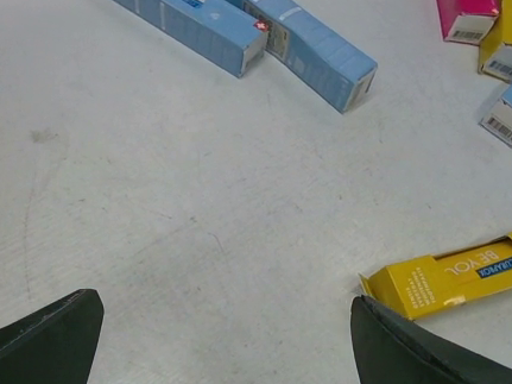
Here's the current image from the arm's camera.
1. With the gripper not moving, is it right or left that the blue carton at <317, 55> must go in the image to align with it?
left
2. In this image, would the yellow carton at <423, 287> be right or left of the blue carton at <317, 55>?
right
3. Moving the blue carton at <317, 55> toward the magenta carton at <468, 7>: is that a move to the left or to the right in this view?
right
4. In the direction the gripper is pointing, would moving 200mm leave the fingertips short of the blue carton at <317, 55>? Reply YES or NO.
YES
